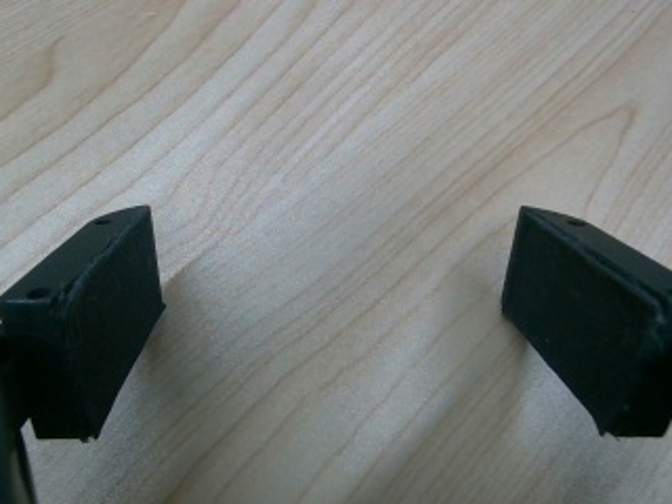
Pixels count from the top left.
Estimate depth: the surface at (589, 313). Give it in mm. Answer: 76 mm.
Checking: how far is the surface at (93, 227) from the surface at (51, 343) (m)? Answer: 0.03 m.
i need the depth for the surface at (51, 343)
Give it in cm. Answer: 6 cm.
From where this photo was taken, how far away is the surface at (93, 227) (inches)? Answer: 3 in.
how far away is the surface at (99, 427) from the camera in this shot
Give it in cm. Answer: 7 cm.
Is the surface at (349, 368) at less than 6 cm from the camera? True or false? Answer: False.
